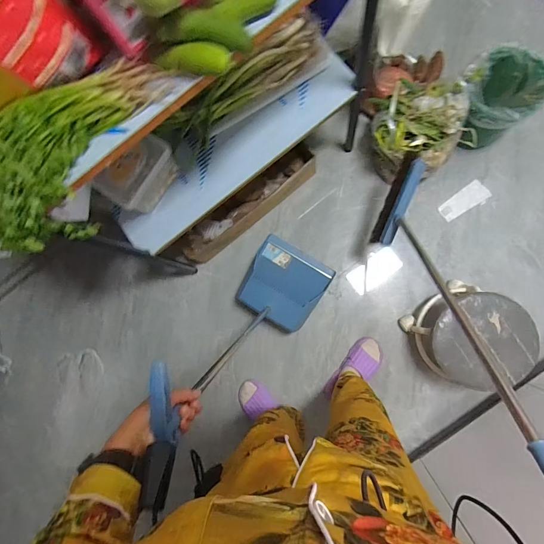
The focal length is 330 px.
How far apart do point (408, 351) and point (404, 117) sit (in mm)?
787

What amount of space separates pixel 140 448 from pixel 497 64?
139.4 cm

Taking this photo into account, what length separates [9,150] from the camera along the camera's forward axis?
49.0 centimetres

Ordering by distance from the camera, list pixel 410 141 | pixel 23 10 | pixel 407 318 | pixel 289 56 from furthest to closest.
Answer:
pixel 407 318 → pixel 410 141 → pixel 289 56 → pixel 23 10

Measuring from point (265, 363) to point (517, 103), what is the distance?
1.223 m

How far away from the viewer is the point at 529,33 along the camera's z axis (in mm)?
1307

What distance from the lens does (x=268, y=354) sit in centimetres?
125.4

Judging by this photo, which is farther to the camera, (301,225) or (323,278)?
(301,225)

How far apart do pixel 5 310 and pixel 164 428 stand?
4.349ft

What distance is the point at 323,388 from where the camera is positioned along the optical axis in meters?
1.210

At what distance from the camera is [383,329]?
1.217 metres

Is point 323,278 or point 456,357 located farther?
point 323,278

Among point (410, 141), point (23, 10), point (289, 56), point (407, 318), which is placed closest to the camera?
point (23, 10)

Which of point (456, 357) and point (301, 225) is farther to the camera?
point (301, 225)

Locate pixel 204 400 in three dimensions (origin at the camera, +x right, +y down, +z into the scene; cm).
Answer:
(-25.3, 48.1, 124.7)

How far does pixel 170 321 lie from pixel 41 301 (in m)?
0.547

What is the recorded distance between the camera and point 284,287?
111.7cm

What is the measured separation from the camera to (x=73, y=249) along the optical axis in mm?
1353

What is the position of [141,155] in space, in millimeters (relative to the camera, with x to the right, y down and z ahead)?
(-335, -298, 857)

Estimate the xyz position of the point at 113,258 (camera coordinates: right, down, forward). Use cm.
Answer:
(-64.5, -5.4, 135.3)

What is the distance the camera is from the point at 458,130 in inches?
39.86

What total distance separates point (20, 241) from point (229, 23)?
47.4cm

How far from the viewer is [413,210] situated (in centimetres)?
125.1
